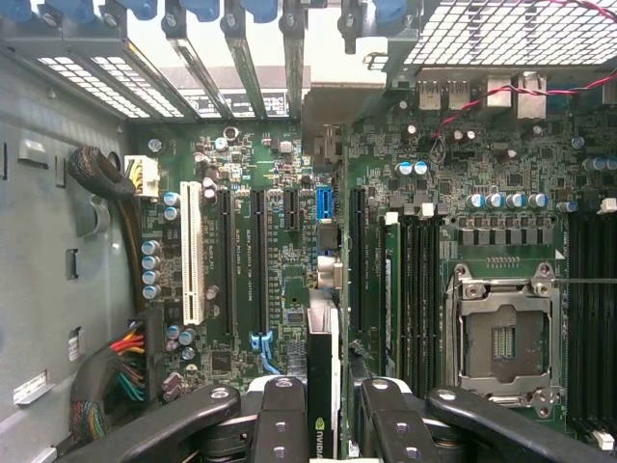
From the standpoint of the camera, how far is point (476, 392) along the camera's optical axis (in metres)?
0.24

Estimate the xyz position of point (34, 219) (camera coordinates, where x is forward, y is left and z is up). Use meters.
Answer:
(0.154, 0.112, 0.007)

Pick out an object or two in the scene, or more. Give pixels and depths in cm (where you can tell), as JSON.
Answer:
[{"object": "motherboard", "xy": [279, 155], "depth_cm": 23.9}, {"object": "gpu", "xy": [321, 357]}]

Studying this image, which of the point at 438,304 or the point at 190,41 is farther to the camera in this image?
the point at 438,304

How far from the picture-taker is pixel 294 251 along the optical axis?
24.1 centimetres

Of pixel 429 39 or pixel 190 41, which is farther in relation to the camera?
pixel 429 39

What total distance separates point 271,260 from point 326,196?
5.3 centimetres

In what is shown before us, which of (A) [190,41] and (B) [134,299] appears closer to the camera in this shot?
(A) [190,41]

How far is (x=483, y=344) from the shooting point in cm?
24.3

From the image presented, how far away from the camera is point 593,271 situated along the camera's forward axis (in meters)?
0.24

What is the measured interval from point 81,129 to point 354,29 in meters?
0.14

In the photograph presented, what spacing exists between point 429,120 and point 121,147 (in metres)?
0.19

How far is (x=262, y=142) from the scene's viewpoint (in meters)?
0.24

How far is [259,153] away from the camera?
0.24 metres

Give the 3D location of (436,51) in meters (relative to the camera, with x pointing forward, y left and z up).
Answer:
(0.187, -0.064, 0.091)

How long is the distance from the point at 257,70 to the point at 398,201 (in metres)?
0.12

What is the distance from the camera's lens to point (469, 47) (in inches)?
7.18

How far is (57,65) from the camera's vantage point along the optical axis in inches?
5.85
